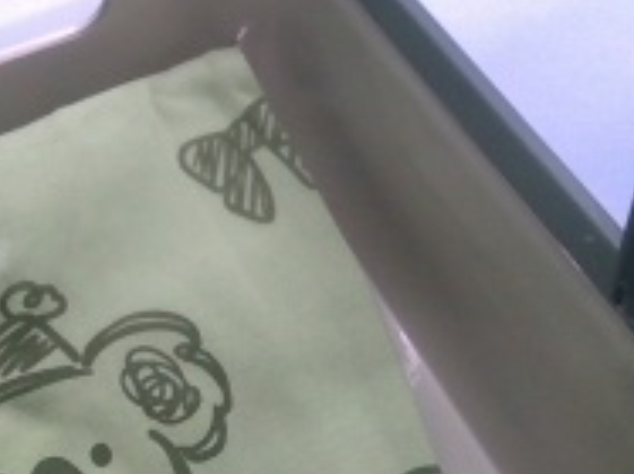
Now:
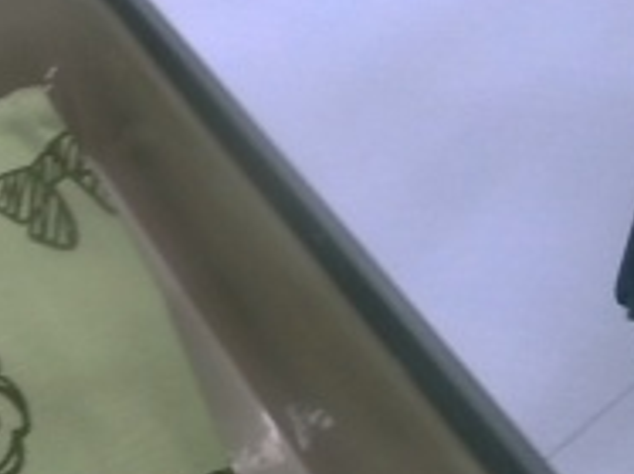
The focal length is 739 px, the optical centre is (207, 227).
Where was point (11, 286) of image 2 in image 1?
[208, 256]
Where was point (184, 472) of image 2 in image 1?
[389, 465]
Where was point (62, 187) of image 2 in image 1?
[258, 156]
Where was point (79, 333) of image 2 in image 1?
[280, 311]
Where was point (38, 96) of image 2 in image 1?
[237, 58]
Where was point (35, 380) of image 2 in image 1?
[236, 357]
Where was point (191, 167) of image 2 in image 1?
[409, 145]
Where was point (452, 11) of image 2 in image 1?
out of view
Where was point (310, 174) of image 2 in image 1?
hidden
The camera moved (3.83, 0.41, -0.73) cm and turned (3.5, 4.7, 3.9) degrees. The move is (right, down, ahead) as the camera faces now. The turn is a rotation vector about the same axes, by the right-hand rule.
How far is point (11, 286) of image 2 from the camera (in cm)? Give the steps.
In image 1: (208, 256)
Lens distortion: small
With the camera's turn undone = (208, 256) rotated by (-3.5, -4.7, -3.9) degrees = (151, 303)
Parallax in x = 151 - 11 = 140 px
Pixels from centre = 151 - 207 = -56 px
Depth = (focal length · move right - pixels from centre · move ahead) / parallax = (739 · 3.83 - (-56) · (-0.73)) / 140 = (2830.37 - 40.88) / 140 = 2789.49 / 140 = 19.9 cm
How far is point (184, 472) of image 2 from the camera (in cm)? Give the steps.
In image 1: (389, 465)
Lens distortion: small
With the camera's turn undone = (389, 465) rotated by (-3.5, -4.7, -3.9) degrees = (346, 500)
Parallax in x = 346 - 184 = 162 px
Pixels from centre = 346 - 207 = 139 px
Depth = (focal length · move right - pixels from centre · move ahead) / parallax = (739 · 3.83 - 139 · (-0.73)) / 162 = (2830.37 - (-101.47)) / 162 = 2931.84 / 162 = 18.1 cm
